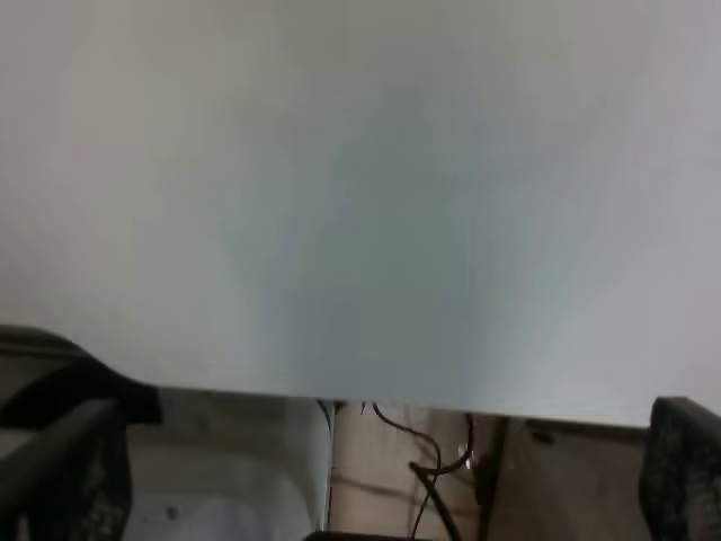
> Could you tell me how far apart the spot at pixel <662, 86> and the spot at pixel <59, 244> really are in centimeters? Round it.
About 25 centimetres.
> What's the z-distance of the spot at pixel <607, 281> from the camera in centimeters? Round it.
About 27 centimetres.
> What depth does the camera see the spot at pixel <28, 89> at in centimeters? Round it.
About 28 centimetres.
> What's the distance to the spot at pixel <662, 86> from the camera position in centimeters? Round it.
About 26 centimetres.
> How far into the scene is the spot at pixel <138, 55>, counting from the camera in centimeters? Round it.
About 27 centimetres.
